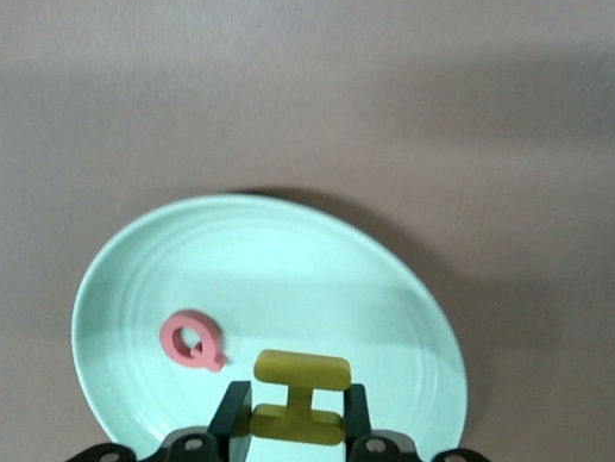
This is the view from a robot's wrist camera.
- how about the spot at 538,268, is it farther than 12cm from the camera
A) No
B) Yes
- B
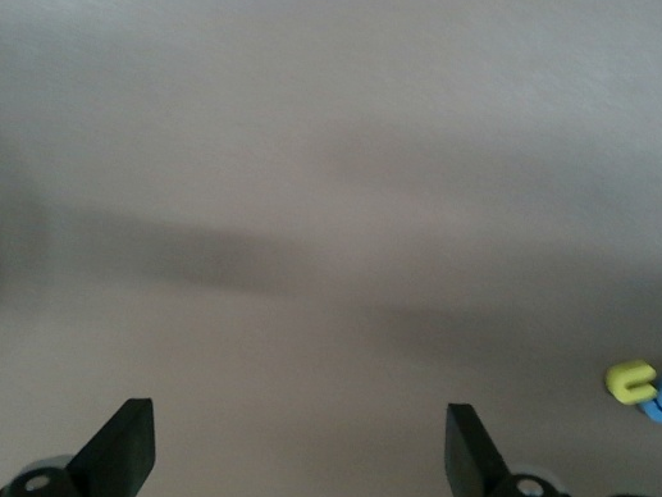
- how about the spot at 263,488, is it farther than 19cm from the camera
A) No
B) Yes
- B
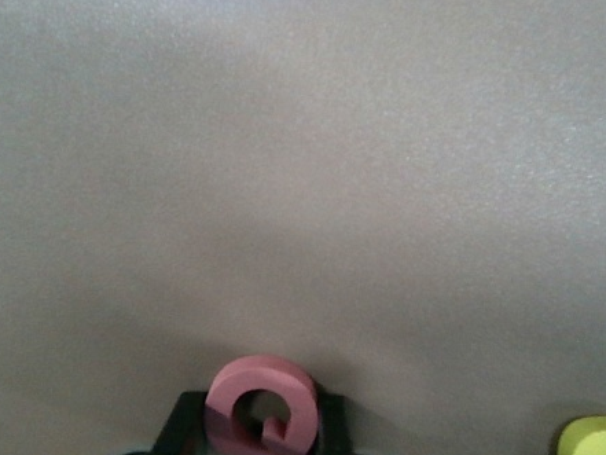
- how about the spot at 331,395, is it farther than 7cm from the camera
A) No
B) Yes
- B
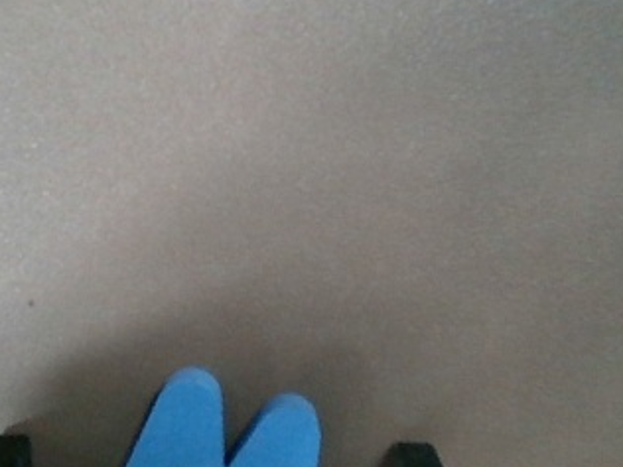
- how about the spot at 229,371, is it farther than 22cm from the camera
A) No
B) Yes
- A
